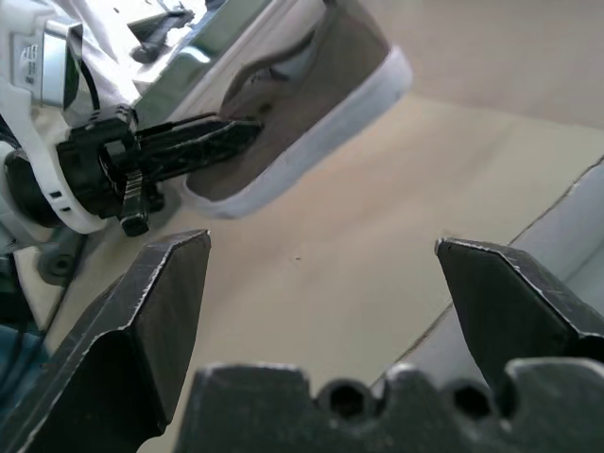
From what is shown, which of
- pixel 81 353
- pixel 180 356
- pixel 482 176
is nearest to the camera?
pixel 81 353

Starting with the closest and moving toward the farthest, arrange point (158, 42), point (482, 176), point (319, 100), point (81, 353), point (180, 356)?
point (81, 353)
point (180, 356)
point (319, 100)
point (482, 176)
point (158, 42)

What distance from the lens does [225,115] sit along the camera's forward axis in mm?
240

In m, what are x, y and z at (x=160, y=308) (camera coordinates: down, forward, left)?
(0.015, 0.066, 0.025)

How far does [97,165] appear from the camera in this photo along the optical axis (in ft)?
0.66

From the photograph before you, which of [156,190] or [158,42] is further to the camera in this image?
[158,42]

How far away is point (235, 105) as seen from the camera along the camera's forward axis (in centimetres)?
24.0

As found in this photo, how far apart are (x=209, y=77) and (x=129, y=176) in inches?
8.42

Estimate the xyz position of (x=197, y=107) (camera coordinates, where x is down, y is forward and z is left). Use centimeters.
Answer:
(-12.4, 38.7, 10.9)

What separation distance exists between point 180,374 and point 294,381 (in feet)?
0.12

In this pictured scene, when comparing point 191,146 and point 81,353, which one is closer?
point 81,353

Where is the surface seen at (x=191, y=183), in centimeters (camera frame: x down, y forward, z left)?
(-2.7, 23.8, 7.1)

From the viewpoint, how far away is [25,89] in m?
0.17

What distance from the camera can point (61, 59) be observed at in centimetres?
17.2

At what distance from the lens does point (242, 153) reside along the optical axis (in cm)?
22.3

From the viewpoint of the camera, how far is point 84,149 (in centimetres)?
19.7

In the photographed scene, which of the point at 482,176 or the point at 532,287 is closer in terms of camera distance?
the point at 532,287

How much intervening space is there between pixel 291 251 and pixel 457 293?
0.665 feet

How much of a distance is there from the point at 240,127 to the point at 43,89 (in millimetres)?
98

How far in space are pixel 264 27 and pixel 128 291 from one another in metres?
0.42

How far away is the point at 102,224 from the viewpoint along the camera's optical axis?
224 millimetres

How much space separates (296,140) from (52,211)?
15.4 cm

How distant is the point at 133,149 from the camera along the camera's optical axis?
0.703 ft
